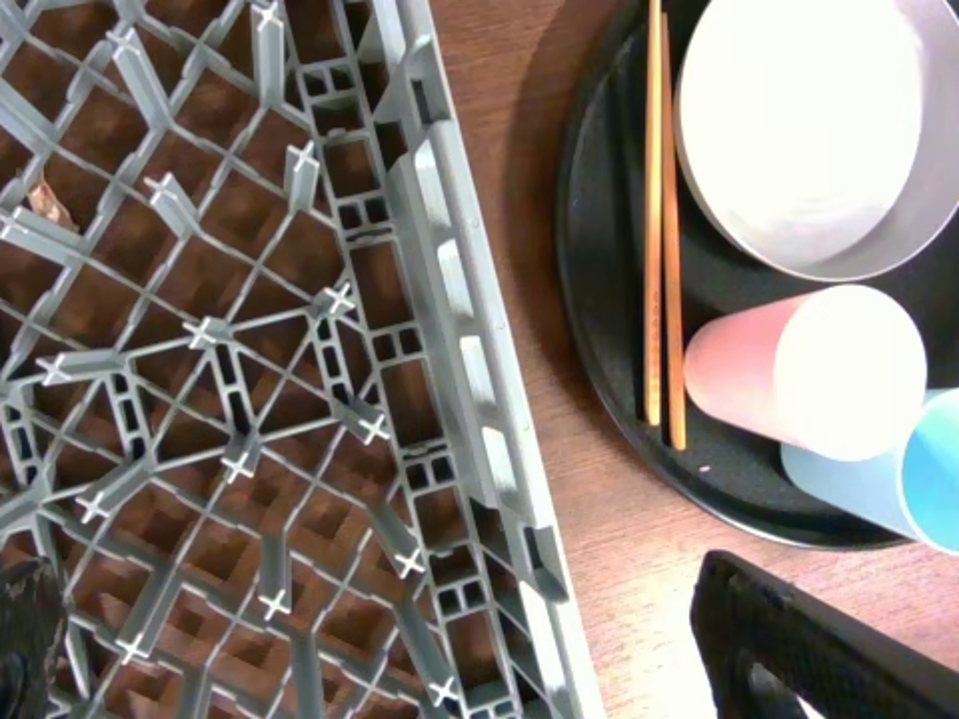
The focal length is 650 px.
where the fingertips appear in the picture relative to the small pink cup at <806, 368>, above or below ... Below
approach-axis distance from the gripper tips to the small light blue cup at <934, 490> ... 0.185 metres
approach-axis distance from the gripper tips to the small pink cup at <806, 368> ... 0.184 metres
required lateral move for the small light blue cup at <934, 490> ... Right
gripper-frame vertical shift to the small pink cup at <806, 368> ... 0.056 metres down
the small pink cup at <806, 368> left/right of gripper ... Right
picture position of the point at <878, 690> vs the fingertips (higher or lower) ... Lower
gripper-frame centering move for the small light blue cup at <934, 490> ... 0.271 metres to the right; 0.124 metres down
